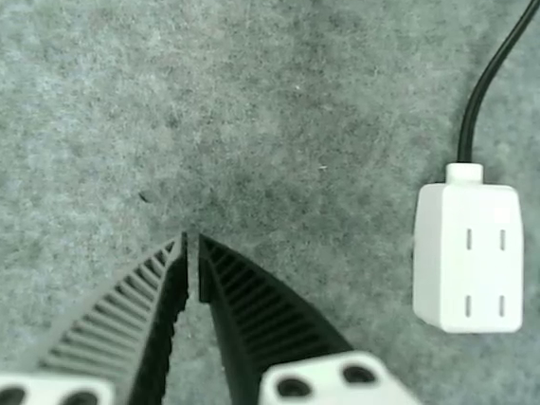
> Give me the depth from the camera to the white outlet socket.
It's 14.0 centimetres away.
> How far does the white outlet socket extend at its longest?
I'd say 5.6 centimetres.
